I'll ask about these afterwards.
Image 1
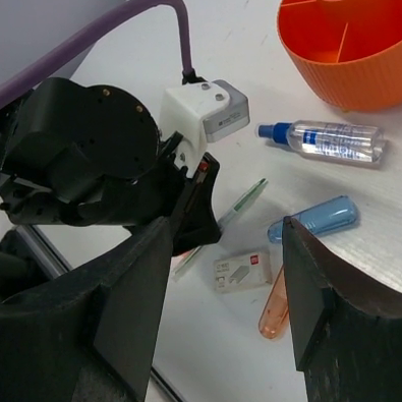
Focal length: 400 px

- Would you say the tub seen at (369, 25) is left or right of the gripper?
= right
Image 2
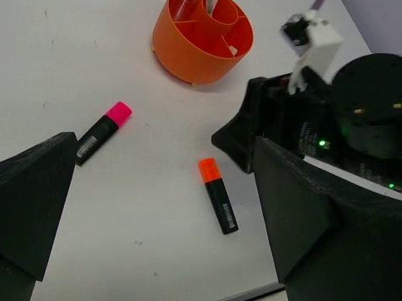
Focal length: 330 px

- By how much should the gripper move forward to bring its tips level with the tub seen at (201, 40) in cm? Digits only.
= 30.7
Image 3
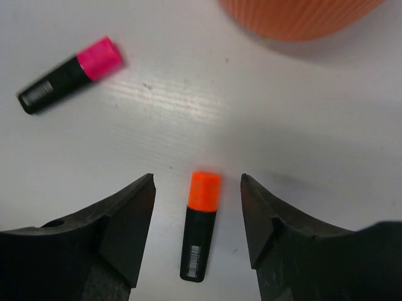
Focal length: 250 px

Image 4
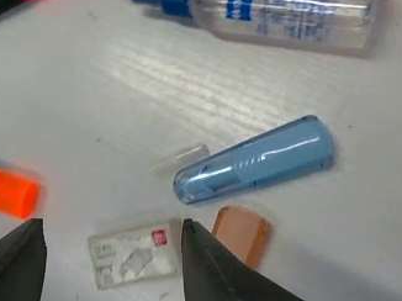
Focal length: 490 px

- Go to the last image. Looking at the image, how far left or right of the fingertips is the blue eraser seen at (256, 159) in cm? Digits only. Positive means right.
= +7.0
